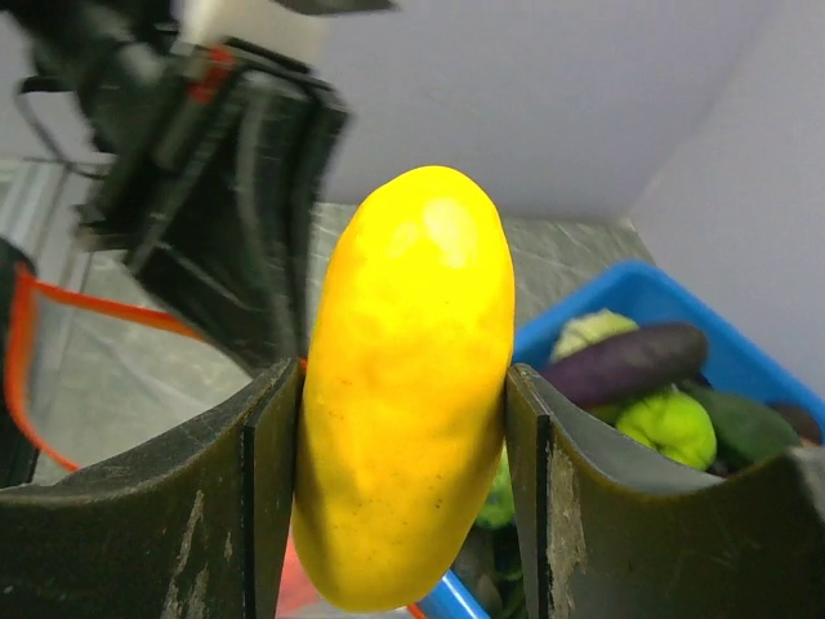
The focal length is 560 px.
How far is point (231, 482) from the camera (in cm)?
9.3
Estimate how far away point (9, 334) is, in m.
0.36
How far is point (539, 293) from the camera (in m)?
0.69
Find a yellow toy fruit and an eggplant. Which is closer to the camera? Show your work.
Yellow toy fruit: pixel (413, 329), depth ~ 12.1 cm
Eggplant: pixel (649, 357), depth ~ 38.9 cm
Compare the depths: 12.1 < 38.9
Closer: yellow toy fruit
